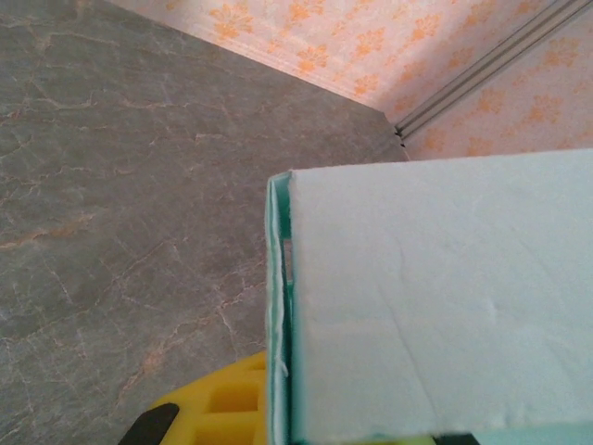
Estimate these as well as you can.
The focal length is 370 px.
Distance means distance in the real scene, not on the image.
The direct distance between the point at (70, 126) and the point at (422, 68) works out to 58.4 centimetres.
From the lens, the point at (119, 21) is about 35.3 centimetres away.
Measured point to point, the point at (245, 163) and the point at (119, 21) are 18.2 centimetres apart.
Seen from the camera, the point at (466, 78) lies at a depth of 70.1 centimetres.
